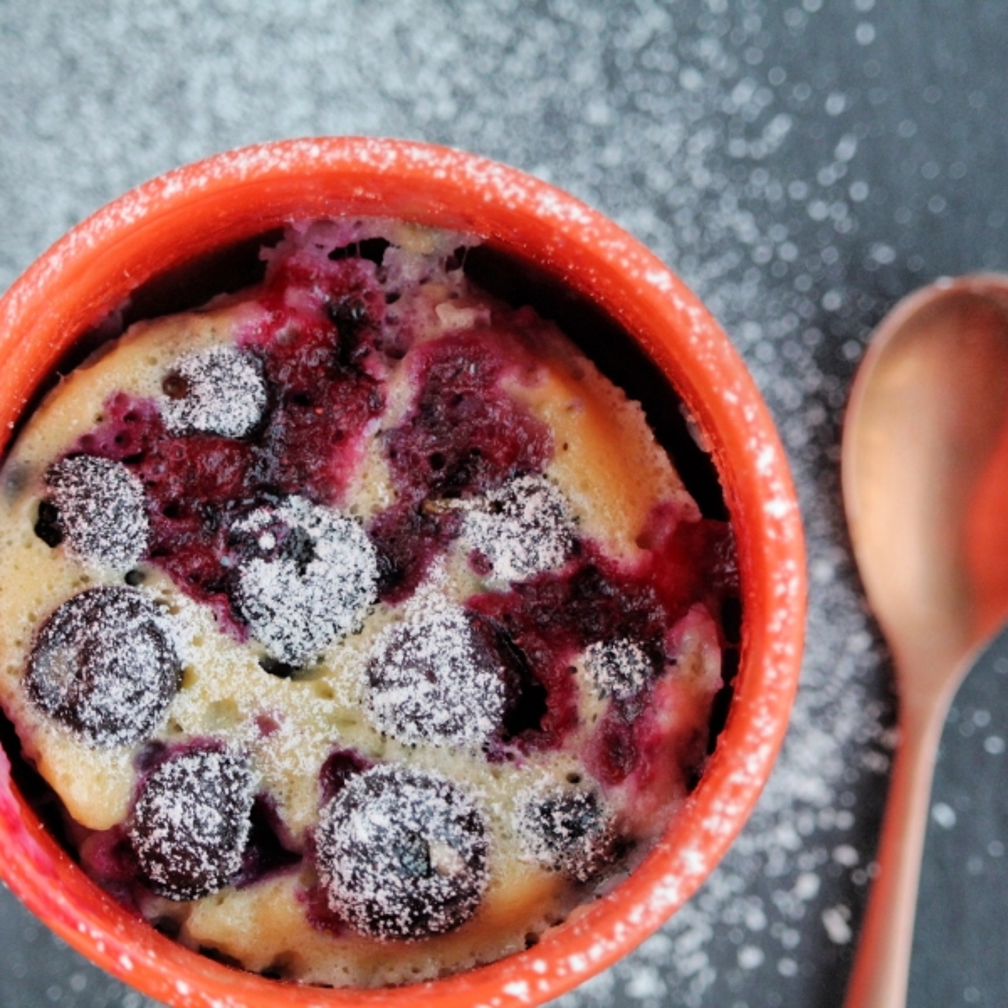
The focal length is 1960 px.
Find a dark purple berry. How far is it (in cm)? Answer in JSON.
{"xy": [402, 854], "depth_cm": 17.6}
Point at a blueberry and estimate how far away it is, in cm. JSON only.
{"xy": [301, 577], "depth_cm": 17.9}
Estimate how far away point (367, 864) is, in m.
0.176
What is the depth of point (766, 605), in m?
0.177
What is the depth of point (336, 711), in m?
0.182
